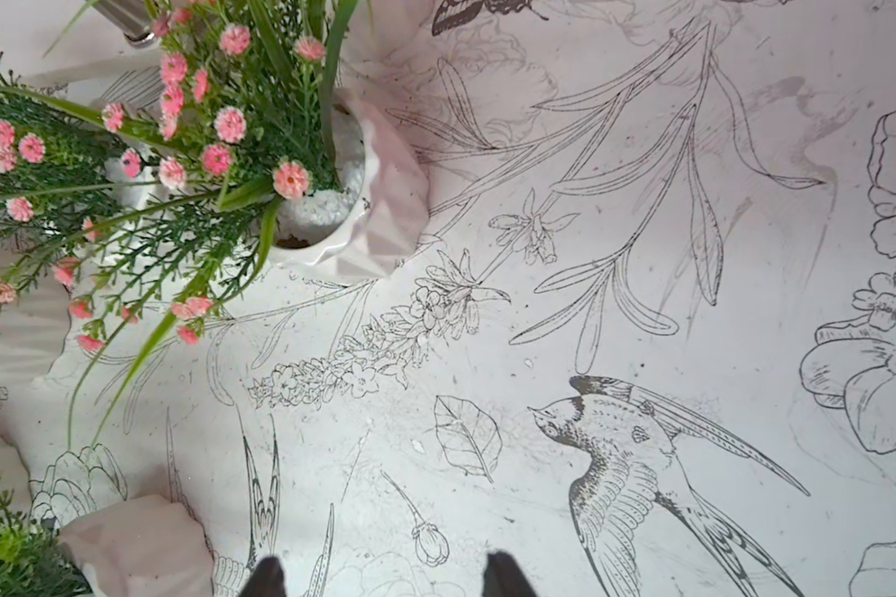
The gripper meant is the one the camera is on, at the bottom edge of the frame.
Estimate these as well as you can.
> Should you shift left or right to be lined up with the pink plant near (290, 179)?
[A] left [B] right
A
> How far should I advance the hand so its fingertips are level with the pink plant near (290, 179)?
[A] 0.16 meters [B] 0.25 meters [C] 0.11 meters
C
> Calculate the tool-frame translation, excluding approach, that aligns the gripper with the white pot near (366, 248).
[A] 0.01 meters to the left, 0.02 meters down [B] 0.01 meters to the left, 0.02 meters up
A
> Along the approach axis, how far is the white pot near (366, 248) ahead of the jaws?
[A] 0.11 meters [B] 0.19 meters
B
